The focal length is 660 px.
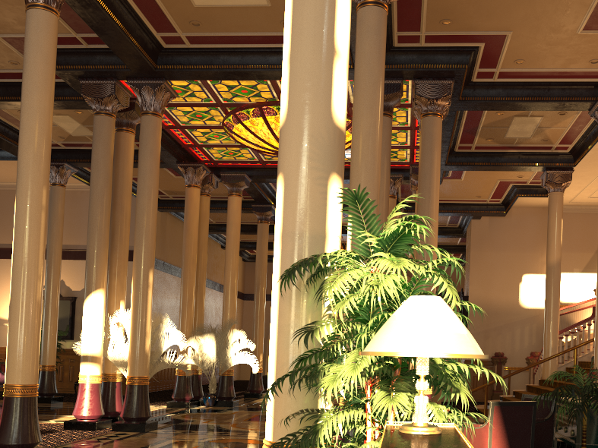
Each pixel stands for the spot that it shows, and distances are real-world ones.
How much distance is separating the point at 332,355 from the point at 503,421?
430 cm

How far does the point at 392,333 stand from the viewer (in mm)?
2000

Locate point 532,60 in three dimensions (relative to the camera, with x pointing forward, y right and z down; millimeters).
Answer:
(10940, 3734, -2616)

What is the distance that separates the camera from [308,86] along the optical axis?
3503mm

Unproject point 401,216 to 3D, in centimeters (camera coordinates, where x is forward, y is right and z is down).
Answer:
(2291, 354, -25)

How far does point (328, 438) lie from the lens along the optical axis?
2.67 m

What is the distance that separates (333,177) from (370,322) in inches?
40.9

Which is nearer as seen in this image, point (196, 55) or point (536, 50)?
point (536, 50)

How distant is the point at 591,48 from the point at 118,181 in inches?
327

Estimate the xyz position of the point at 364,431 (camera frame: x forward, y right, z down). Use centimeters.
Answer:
(295, 31, 96)

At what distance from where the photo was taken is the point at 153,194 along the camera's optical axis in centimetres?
1172

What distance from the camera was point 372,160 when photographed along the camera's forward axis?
762cm

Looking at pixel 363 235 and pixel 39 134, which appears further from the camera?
pixel 39 134

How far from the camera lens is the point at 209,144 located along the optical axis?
1616 cm

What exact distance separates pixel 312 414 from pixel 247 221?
21.8m

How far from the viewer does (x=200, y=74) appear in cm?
1159

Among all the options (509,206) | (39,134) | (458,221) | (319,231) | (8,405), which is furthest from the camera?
(458,221)

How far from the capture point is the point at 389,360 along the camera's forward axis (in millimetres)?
2793

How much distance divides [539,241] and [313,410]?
1944cm

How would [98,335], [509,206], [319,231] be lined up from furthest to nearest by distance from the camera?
[509,206] → [98,335] → [319,231]

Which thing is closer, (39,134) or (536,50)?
(39,134)

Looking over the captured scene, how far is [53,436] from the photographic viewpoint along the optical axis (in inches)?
396

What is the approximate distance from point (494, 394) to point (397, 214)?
18.4 m
